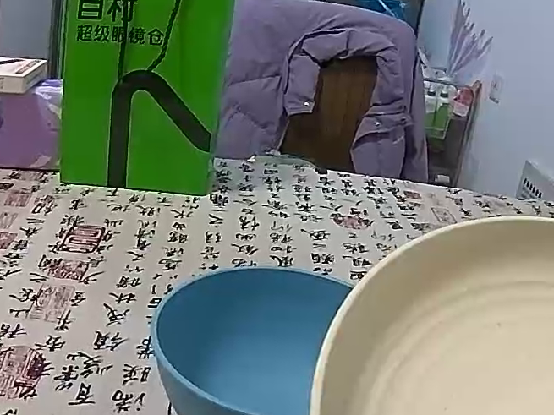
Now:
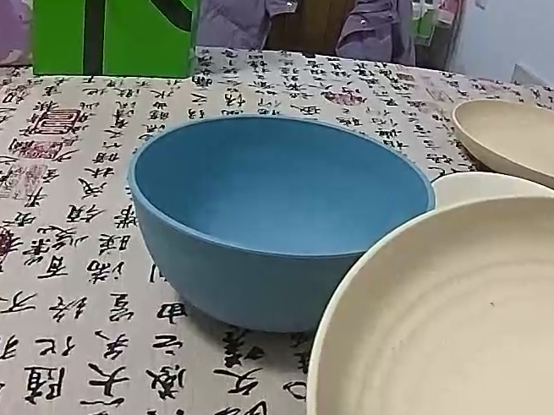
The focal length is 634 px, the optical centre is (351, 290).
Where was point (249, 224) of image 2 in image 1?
[257, 365]
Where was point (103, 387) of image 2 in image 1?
out of view
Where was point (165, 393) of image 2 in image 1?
out of view
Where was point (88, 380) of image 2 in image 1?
out of view
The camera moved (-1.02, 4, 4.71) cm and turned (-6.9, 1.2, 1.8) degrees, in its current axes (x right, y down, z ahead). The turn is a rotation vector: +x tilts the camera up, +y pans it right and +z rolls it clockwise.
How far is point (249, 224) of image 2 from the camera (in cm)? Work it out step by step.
Same point in image 1: (257, 365)
Lens distortion: small
Without the rotation = (257, 365) rotated by (6.9, -1.2, -1.8) degrees = (245, 292)
Disparity in y = 292 - 224 = 68 px
Pixels from centre = 292 - 290 = 2 px
Depth = (focal length · move down - pixels from centre · move ahead) / disparity = (634 · 4 - 2 · 4.71) / 68 = (2536 - 9.42) / 68 = 2526.58 / 68 = 37.2 cm
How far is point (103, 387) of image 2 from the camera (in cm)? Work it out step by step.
Same point in image 1: out of view, so can't triangulate
Depth by eye ≈ 26.7 cm
